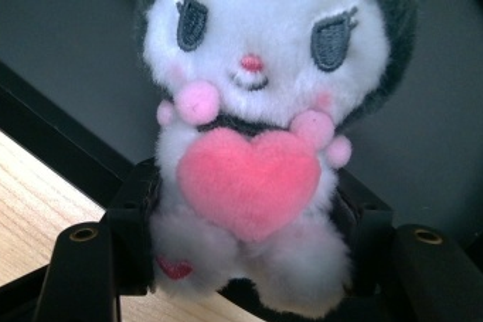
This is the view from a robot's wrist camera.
Prompt: Can I get the width of the pink heart at (247,180)?
Response: 1.0 inches, roughly.

